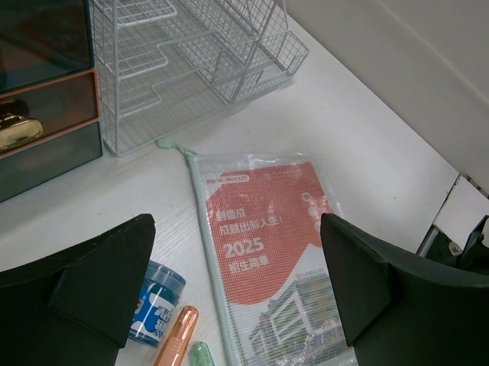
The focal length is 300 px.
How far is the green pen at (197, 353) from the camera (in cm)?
32.9
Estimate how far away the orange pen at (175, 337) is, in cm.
34.3
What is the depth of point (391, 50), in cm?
63.9
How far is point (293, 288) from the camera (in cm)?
40.8
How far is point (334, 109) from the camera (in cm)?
63.0
